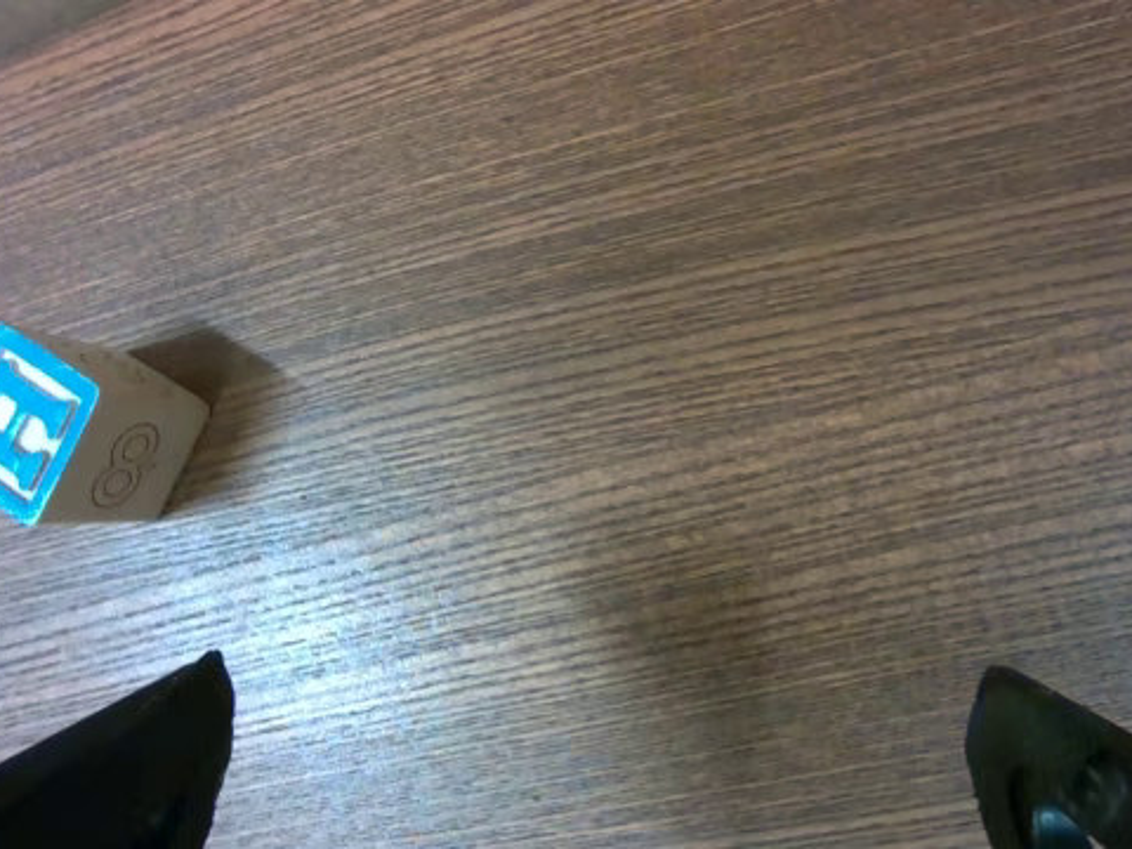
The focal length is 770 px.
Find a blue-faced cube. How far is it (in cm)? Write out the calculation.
Location: (71, 425)
Edge pixels: (24, 523), (110, 350)
Apparent size = √((110 - 24)² + (523 - 350)²) = 193 px
Actual size ≈ 3.7 cm
Depth = focal length · actual size / apparent size = 770 · 3.7 / 193 = 14.8 cm
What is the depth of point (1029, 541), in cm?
13.5
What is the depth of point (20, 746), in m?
0.170
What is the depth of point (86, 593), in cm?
17.1
